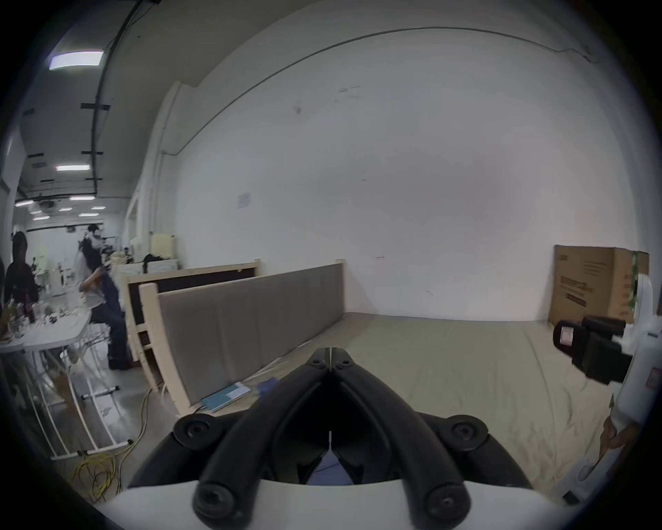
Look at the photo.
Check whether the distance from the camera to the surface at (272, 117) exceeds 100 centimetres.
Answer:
yep
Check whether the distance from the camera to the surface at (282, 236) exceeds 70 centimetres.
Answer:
yep
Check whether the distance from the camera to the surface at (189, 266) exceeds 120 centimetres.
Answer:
yep
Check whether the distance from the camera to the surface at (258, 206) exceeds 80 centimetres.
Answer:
yep
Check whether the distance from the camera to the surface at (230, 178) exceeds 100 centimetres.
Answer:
yep
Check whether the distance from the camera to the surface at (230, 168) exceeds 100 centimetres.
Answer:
yep
